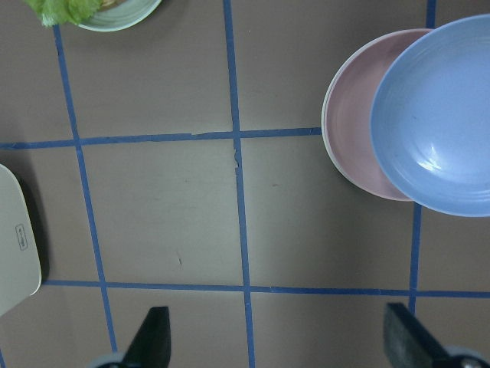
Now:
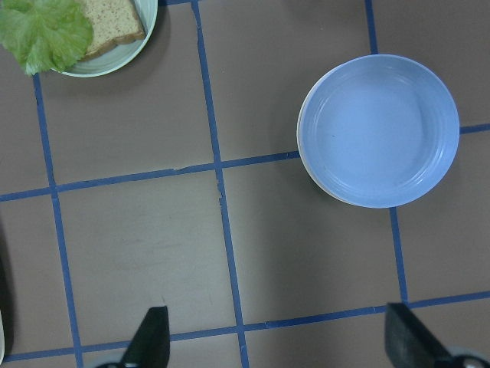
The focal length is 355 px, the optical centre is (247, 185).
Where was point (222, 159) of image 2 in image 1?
[241, 129]
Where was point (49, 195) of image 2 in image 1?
[73, 147]
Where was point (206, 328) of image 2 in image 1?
[215, 284]
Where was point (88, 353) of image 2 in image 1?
[111, 289]
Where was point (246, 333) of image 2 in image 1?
[251, 293]
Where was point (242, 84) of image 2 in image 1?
[269, 47]
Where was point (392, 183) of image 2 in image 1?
[421, 173]
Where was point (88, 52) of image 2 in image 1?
[104, 3]
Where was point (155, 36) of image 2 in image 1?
out of view
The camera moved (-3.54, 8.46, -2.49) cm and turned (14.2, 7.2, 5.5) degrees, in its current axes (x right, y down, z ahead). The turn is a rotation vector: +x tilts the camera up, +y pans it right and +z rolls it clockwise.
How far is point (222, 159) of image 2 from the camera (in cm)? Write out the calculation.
In image 1: (241, 129)
Lens distortion: small
Corrected for the turn = (241, 129) rotated by (-14.2, -7.2, -5.5) degrees = (195, 220)
Disparity in y = 220 − 159 = 61 px
Pixels from centre = 220 − 185 = 35 px
Depth = (focal length × move down − pixels from centre × move ahead) / disparity = (355 × 8.46 − 35 × (-2.49)) / 61 = (3003.3 − (-87.15)) / 61 = 3090.45 / 61 = 50.7 cm
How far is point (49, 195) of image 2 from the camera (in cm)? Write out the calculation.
In image 1: (73, 147)
Lens distortion: small
Corrected for the turn = (73, 147) rotated by (-14.2, -7.2, -5.5) degrees = (13, 257)
Disparity in y = 257 − 195 = 62 px
Pixels from centre = 257 − 185 = 72 px
Depth = (focal length × move down − pixels from centre × move ahead) / disparity = (355 × 8.46 − 72 × (-2.49)) / 62 = (3003.3 − (-179.28)) / 62 = 3182.58 / 62 = 51.3 cm
